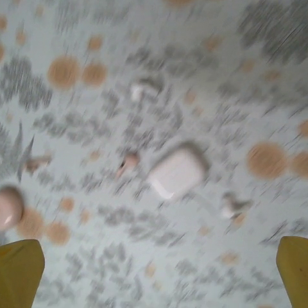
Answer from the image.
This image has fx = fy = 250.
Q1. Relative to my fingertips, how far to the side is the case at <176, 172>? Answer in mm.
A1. Probably 20 mm to the right.

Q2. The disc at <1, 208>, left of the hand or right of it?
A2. The answer is left.

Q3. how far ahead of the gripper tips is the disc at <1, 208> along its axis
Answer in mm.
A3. Still 180 mm.

